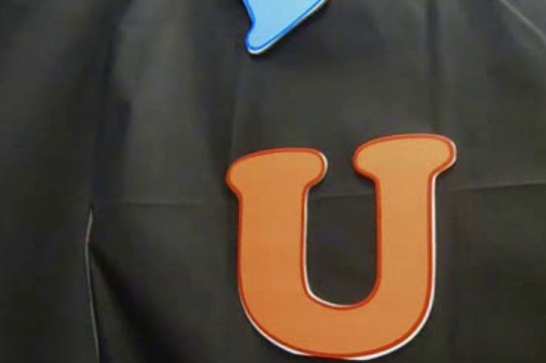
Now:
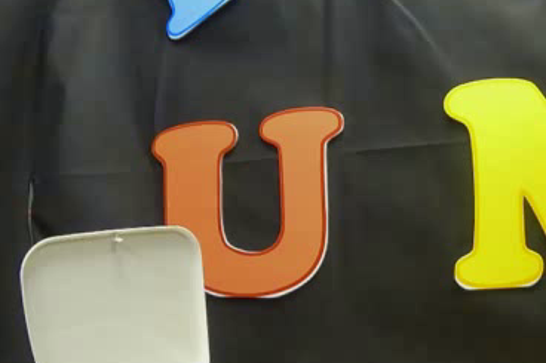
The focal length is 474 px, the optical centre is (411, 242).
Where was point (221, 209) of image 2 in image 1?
[306, 251]
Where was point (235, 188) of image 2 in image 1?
[322, 228]
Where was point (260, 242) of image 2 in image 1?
[351, 293]
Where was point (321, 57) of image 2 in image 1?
[426, 75]
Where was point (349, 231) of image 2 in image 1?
[459, 285]
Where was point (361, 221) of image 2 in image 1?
[478, 273]
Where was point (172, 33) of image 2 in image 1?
[252, 47]
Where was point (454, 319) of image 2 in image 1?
out of view
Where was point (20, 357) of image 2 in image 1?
out of view
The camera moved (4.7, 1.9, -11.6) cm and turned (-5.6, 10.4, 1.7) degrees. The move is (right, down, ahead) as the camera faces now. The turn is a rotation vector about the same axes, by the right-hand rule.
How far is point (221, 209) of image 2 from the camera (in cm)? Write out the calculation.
Same point in image 1: (306, 251)
Lens distortion: too large to triangulate
Depth by eye: about 67.2 cm
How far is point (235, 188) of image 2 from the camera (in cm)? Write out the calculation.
Same point in image 1: (322, 228)
Lens distortion: too large to triangulate
Depth by eye: about 66.7 cm
